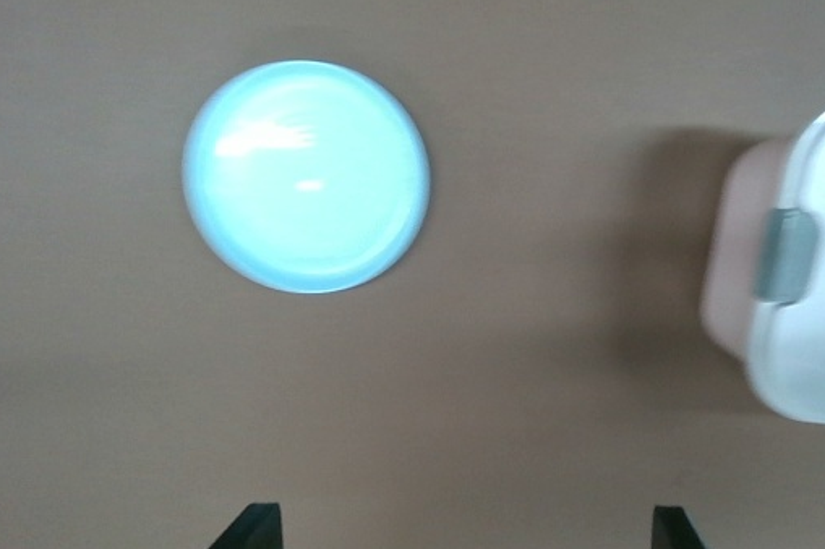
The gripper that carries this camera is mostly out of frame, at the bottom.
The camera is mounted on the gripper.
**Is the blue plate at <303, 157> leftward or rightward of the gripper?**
Left, I think.

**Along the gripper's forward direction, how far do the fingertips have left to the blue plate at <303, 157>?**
I'd say 36.2cm.

